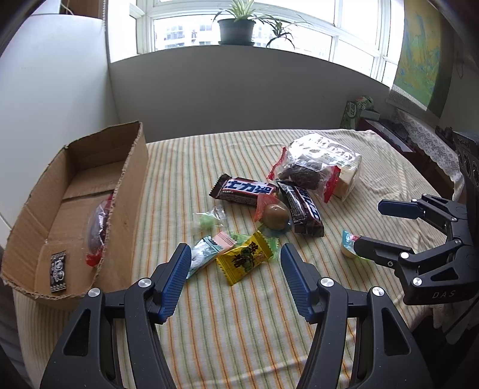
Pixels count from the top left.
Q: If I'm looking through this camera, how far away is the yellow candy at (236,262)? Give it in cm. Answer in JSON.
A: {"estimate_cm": 15.2}
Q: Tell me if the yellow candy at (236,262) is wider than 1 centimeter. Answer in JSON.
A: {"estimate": true}
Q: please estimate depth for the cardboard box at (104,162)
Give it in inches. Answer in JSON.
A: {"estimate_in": 10.1}
